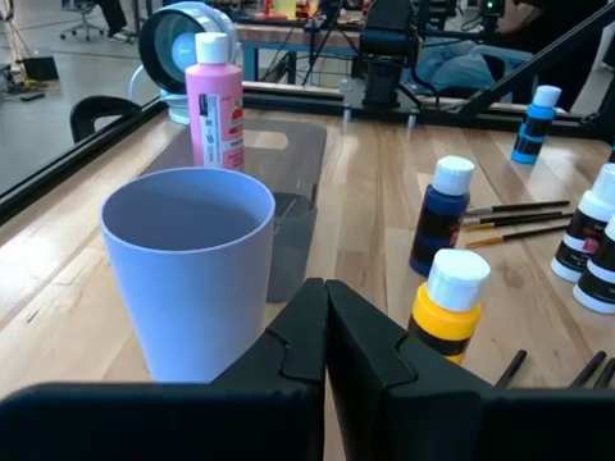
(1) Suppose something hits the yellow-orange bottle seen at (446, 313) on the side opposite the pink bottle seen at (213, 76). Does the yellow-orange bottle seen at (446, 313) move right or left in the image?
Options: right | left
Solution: left
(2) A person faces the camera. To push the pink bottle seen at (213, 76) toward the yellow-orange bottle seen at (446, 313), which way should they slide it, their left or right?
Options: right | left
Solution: left
